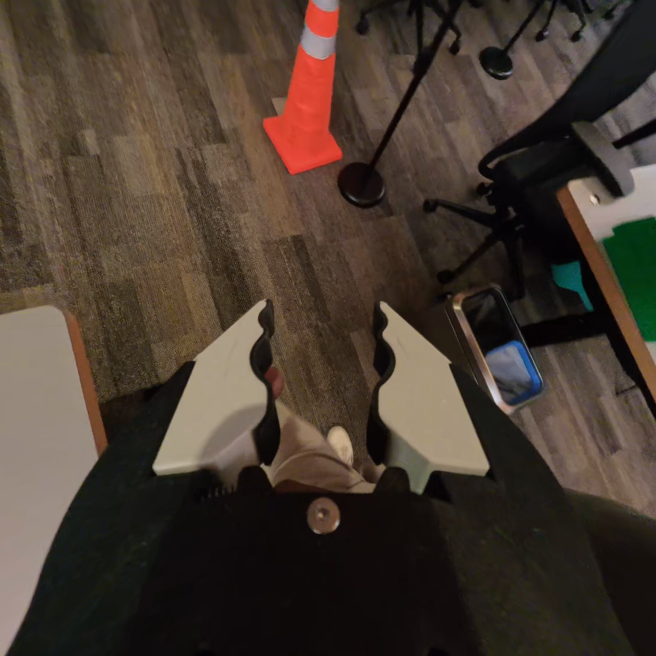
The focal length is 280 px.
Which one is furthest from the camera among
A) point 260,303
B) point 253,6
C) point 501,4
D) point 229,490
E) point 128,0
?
point 501,4

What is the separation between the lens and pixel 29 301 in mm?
956

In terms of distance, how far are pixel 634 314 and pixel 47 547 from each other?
1170mm

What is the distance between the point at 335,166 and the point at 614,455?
2.044 meters

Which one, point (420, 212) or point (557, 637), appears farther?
point (420, 212)

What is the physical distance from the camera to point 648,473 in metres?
1.432

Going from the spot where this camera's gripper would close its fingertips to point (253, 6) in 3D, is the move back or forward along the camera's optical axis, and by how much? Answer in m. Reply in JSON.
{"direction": "forward", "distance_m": 1.312}

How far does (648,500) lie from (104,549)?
2.301 metres

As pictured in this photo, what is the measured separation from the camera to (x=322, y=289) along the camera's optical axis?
4.050ft

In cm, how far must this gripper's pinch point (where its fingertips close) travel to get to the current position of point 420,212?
150.8

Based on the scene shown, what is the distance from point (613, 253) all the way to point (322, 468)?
0.857 metres

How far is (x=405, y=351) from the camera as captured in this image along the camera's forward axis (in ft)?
0.320

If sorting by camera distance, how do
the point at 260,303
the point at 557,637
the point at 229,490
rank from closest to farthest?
the point at 557,637 < the point at 229,490 < the point at 260,303

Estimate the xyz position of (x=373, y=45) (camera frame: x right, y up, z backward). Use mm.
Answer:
(267, 1664, -1620)

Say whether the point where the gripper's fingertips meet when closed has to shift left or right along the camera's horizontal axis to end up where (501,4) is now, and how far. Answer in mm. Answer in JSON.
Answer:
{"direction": "right", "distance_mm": 1275}

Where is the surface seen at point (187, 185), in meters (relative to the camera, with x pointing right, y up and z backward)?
(-0.602, 0.614, -1.182)

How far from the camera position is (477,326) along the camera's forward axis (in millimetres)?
997

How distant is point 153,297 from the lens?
105.5 cm

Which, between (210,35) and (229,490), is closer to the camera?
(229,490)

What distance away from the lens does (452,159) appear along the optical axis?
5.184ft

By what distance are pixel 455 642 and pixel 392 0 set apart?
2.412m

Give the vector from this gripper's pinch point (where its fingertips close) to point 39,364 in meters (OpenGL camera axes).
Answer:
(-0.409, -0.066, -0.237)

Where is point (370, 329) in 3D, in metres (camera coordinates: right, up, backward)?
(0.192, -0.007, -1.250)

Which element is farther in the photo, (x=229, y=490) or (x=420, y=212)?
(x=420, y=212)

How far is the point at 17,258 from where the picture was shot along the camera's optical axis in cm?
97.5

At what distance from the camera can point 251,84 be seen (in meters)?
1.362

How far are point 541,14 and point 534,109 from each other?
0.976 m
